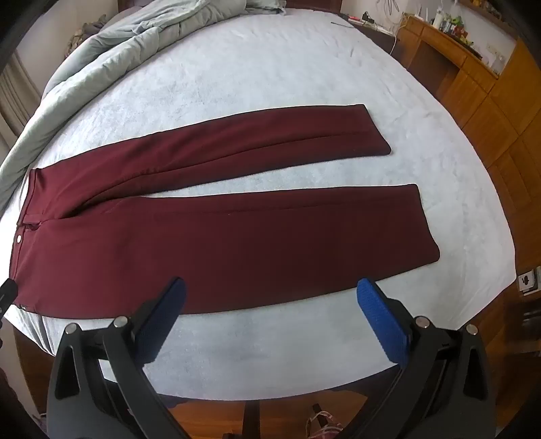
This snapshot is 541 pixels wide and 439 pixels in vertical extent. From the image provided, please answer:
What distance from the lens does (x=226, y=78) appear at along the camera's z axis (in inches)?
17.53

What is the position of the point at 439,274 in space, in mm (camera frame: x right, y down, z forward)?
(256, 79, 237)

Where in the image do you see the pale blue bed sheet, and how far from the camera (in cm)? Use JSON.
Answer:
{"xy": [271, 68], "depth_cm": 46.7}

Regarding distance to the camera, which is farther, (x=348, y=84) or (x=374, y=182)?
(x=348, y=84)

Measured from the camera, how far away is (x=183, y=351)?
20.0 cm

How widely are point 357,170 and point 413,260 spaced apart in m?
0.164

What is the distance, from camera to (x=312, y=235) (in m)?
0.257

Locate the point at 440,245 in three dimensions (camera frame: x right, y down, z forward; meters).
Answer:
(0.273, 0.036, 0.257)

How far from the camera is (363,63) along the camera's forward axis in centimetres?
51.9

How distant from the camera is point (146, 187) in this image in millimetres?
286

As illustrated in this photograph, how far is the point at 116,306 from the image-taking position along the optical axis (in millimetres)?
209

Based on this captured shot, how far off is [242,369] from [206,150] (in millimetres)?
322

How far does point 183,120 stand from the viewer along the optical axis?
14.72 inches

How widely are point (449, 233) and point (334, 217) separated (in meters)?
0.226

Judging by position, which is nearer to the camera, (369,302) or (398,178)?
(369,302)

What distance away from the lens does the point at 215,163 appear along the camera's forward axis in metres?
0.304

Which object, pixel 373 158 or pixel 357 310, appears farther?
pixel 373 158

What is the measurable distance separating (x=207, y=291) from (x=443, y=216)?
0.396 m

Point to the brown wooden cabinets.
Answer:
(490, 101)
